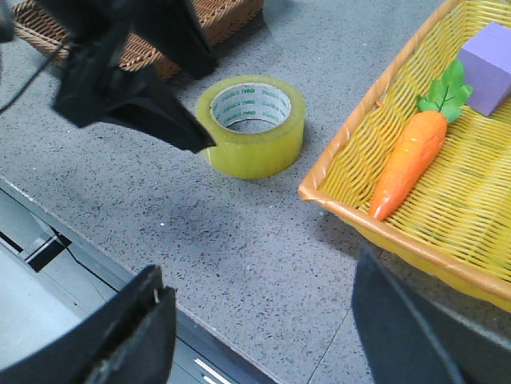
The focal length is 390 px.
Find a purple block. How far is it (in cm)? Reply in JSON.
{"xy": [485, 55], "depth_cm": 39.2}
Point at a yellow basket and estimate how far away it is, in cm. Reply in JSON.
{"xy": [449, 230], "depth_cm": 33.9}
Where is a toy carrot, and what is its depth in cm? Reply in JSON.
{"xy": [419, 143], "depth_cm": 36.1}
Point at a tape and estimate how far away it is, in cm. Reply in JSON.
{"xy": [243, 155], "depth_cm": 37.0}
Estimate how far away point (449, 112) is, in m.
0.39
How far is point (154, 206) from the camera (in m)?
0.38
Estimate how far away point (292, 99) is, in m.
0.40
